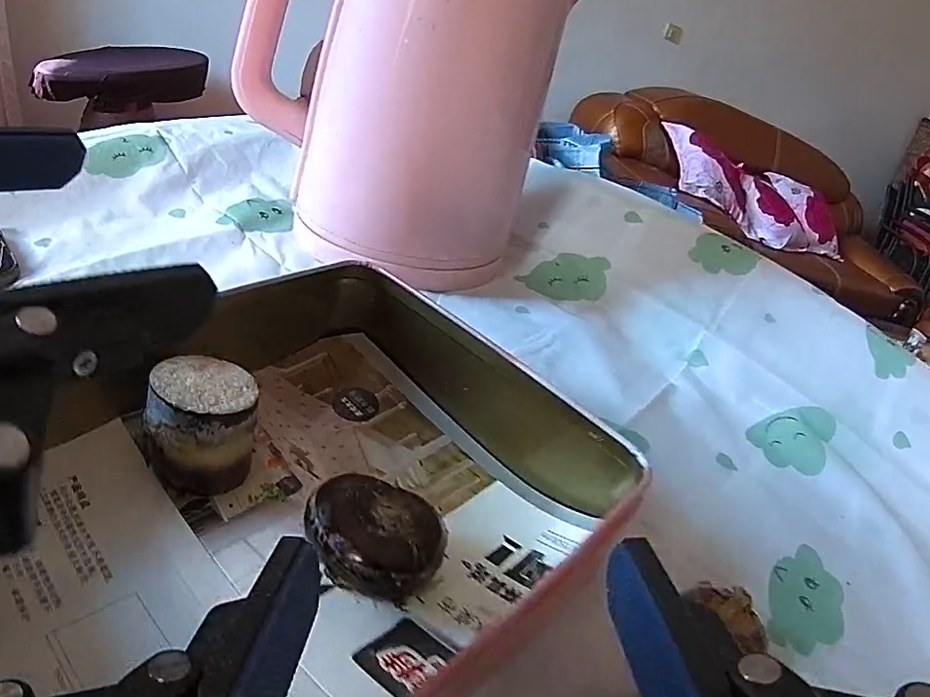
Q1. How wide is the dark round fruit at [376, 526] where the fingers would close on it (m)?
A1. Maybe 0.041 meters.

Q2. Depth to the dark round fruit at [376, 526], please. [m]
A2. 0.160 meters.

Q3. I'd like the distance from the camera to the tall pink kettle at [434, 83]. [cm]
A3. 27.2 centimeters, roughly.

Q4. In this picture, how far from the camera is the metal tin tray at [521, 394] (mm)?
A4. I'd say 213 millimeters.

